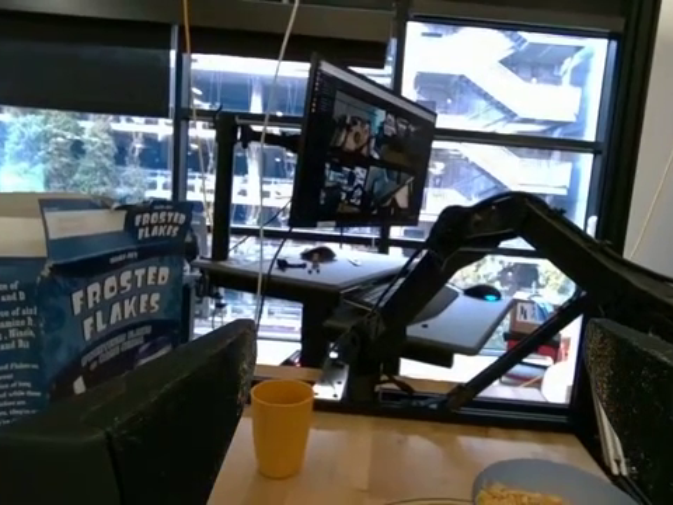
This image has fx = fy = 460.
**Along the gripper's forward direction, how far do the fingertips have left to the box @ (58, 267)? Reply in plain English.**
Close to 19.6 cm.

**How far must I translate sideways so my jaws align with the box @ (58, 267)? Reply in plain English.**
For the box @ (58, 267): 23.3 cm left.

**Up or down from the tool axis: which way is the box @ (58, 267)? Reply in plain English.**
Shift down.

